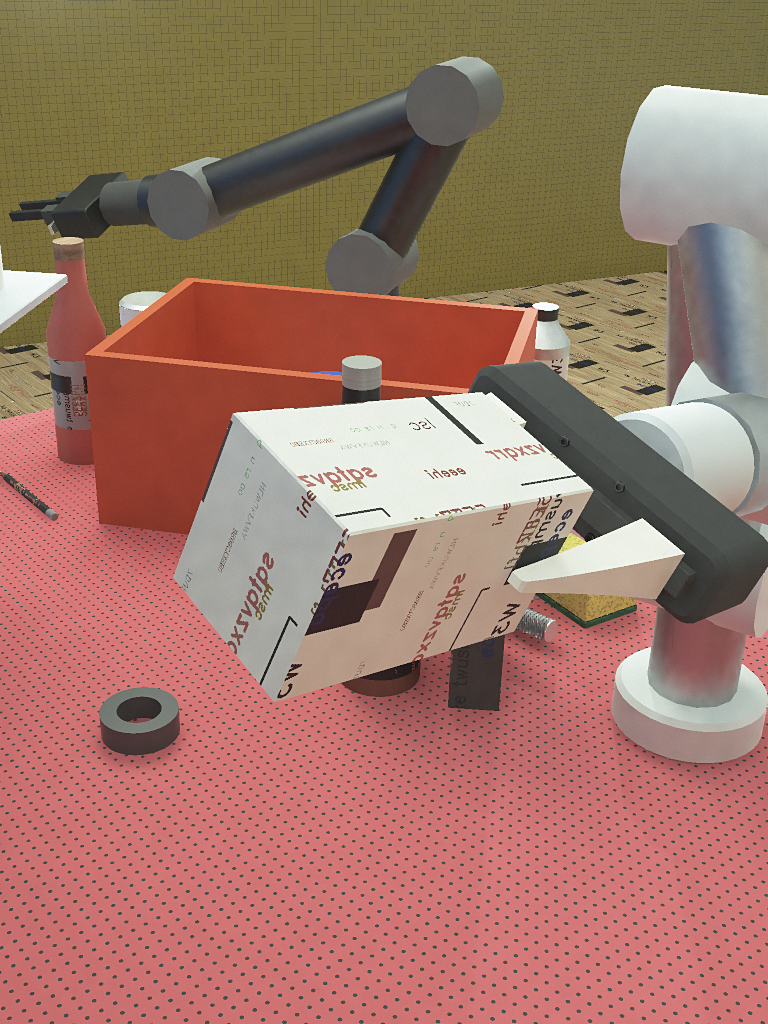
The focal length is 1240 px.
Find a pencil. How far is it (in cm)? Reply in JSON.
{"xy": [30, 496], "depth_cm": 121.9}
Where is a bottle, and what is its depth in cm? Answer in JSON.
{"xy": [69, 350], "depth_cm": 125.0}
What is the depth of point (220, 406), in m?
1.105
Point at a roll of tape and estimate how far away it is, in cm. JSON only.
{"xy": [142, 732], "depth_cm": 86.5}
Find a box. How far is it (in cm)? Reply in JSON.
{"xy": [371, 534], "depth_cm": 39.2}
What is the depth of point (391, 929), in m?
0.732
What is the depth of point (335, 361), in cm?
133.1
